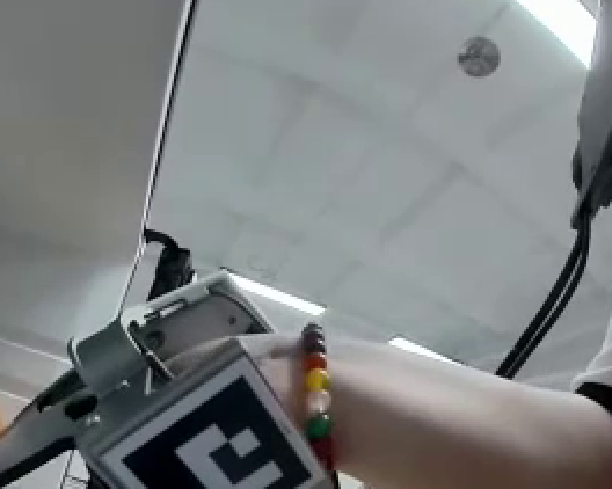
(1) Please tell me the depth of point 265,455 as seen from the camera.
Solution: Approximately 10 centimetres.
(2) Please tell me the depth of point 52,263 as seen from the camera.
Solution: Approximately 26 centimetres.
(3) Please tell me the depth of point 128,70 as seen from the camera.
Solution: Approximately 17 centimetres.
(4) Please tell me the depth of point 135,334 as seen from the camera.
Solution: Approximately 15 centimetres.
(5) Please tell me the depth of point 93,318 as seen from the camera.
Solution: Approximately 26 centimetres.
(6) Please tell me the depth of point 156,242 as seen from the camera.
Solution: Approximately 33 centimetres.
